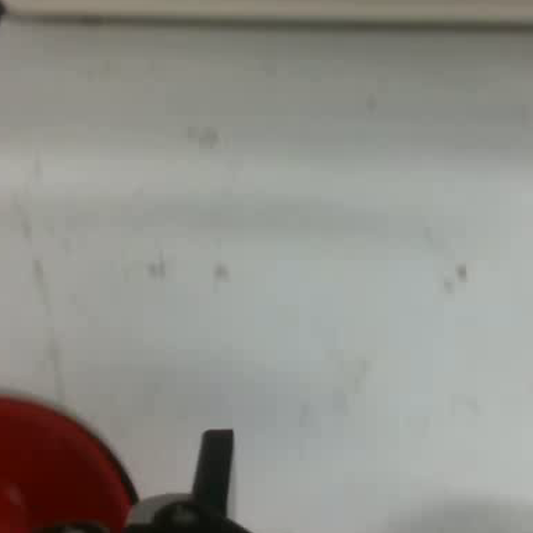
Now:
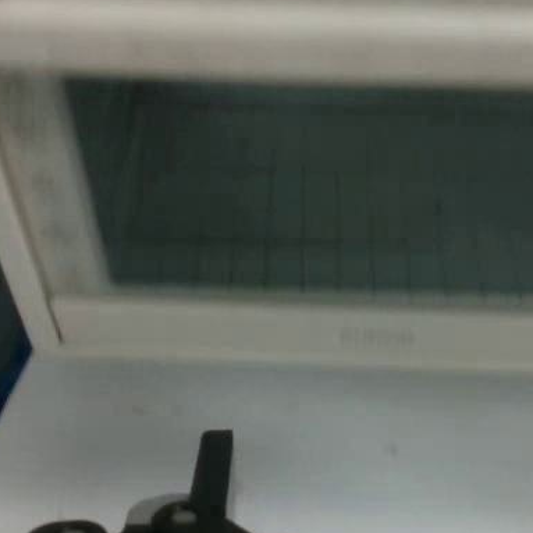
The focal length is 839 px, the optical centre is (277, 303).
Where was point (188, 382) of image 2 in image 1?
[152, 47]
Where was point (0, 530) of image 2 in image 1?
out of view
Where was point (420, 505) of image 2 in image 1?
[387, 150]
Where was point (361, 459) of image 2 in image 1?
[328, 113]
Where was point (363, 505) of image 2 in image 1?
[330, 151]
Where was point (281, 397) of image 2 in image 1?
[248, 60]
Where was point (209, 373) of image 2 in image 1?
[173, 40]
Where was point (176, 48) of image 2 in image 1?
out of view
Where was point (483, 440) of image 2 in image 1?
[453, 93]
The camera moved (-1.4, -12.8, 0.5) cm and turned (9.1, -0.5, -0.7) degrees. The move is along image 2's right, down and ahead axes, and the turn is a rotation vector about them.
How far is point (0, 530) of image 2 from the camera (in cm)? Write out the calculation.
Same point in image 1: out of view, so can't triangulate
Depth ≈ 49.1 cm
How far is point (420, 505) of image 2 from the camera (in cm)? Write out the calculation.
Same point in image 1: (387, 150)
Lens distortion: small
Without the rotation = (387, 150) rotated by (-9.1, 0.5, 0.7) degrees = (394, 286)
Parallax in y = 286 - 505 = -219 px
Pixels from centre = 286 - 303 = -17 px
Depth = (focal length × move down - pixels from centre × move ahead) / parallax = (839 × (-12.8) - (-17) × 0.5) / (-219) = (-10739.2 - (-8.5)) / (-219) = -10730.7 / (-219) = 49.0 cm
